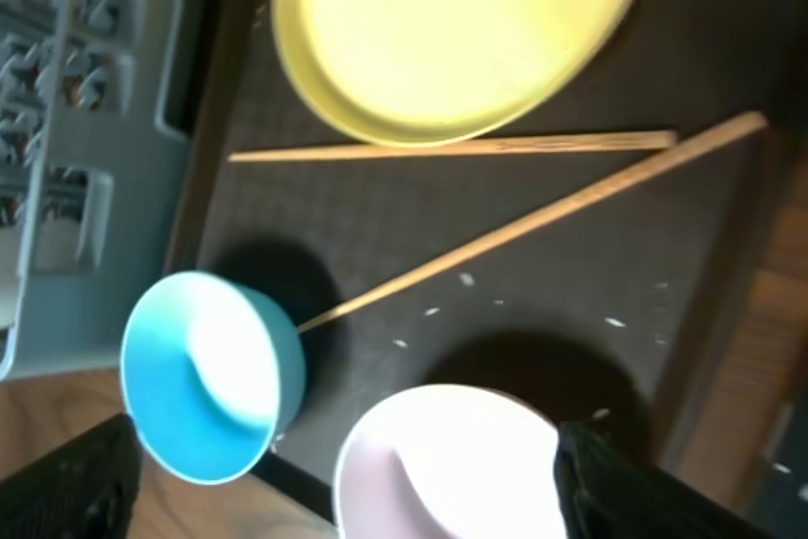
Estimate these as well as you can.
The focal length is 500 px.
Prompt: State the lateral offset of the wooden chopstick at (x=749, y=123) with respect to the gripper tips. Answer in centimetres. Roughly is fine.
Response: Right by 17 cm.

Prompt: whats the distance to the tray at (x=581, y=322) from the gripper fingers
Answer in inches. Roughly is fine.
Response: 7 in.

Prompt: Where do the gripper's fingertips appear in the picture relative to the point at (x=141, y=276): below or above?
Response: Below.

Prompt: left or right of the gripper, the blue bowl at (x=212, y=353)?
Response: Left.

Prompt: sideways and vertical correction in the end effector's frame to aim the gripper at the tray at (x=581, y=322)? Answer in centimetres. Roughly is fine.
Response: Right by 11 cm; down by 5 cm.

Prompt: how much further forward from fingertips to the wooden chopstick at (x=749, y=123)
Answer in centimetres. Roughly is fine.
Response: 14 cm.

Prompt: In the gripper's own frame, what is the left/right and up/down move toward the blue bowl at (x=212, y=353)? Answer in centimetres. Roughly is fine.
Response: Left by 9 cm; down by 11 cm.

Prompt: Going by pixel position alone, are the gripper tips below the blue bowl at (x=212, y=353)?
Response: Yes.

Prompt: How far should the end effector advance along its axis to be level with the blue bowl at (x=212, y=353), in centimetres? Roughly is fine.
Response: 21 cm.

